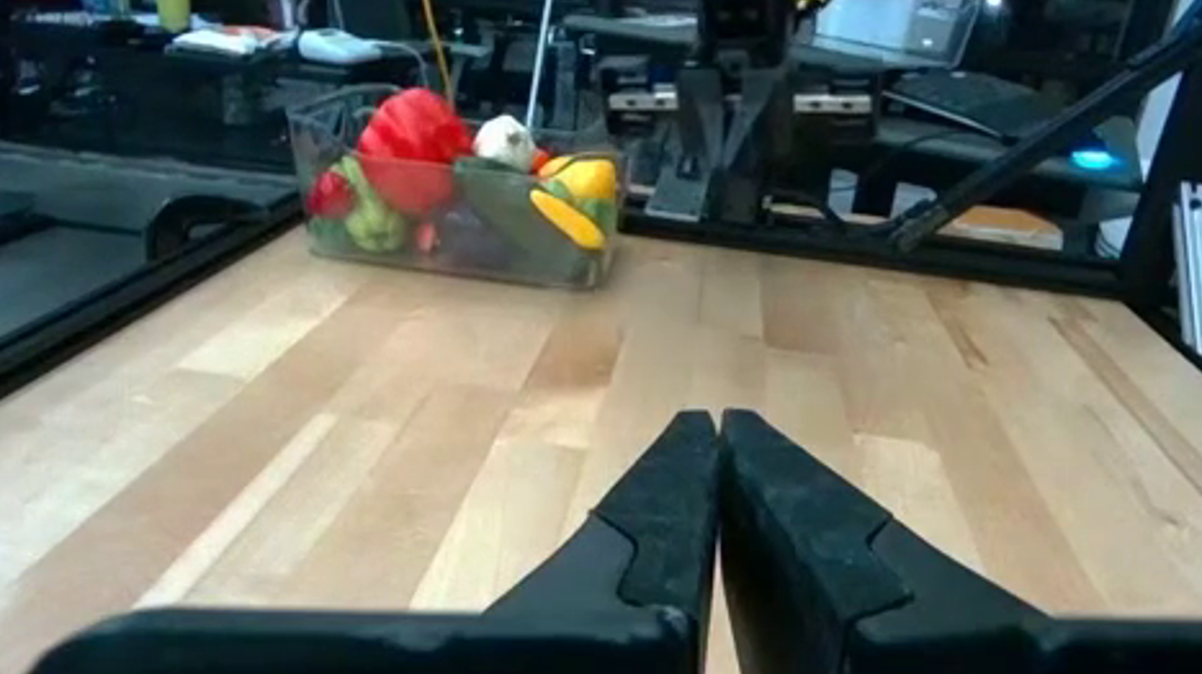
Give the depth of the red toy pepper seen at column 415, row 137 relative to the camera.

Estimated at 60.9 cm.

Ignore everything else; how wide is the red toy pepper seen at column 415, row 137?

It measures about 8.4 cm.

